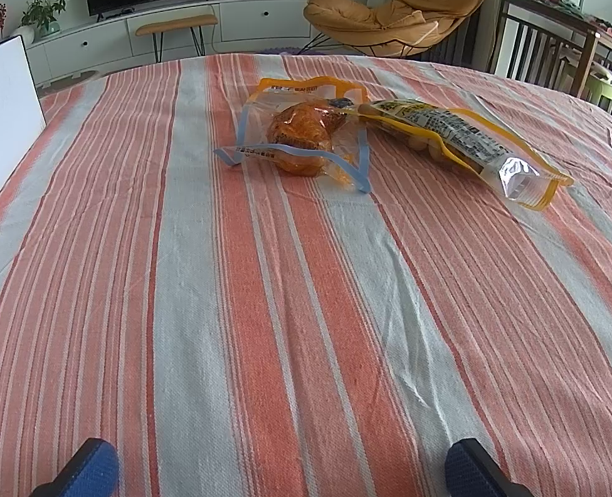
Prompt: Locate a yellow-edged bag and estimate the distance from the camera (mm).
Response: (x=469, y=143), 216 millimeters

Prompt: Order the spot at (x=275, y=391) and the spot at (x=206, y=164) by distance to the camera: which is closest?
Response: The spot at (x=275, y=391).

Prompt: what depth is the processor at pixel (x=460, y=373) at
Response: Can't see any processor.

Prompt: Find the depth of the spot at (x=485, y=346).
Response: 134 millimeters.

